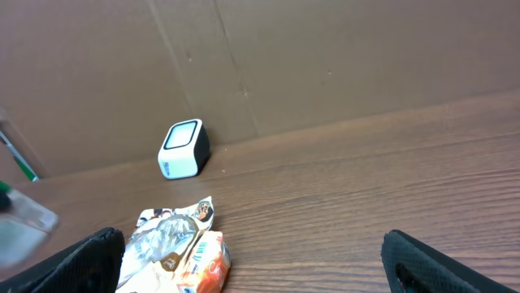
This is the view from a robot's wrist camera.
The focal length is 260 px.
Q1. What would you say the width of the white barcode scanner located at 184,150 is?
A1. 11.9 centimetres

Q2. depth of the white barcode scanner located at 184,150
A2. 55.8 centimetres

